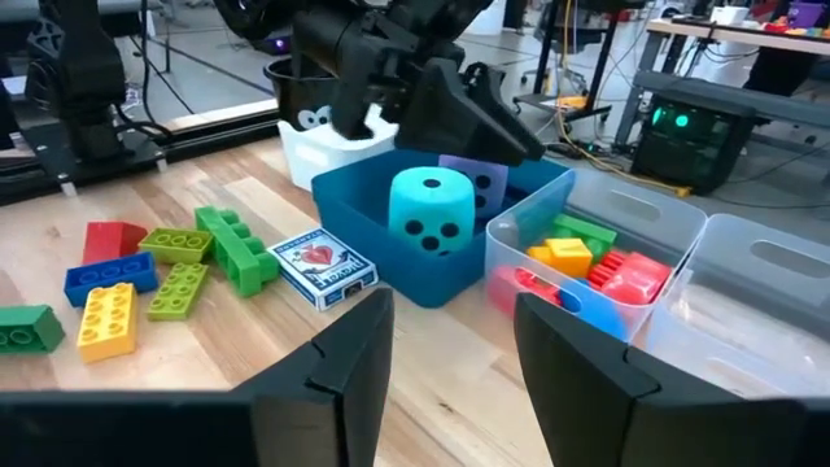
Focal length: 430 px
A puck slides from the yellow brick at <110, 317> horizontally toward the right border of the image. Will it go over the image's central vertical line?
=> yes
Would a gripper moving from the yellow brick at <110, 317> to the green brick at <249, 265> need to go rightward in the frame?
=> yes
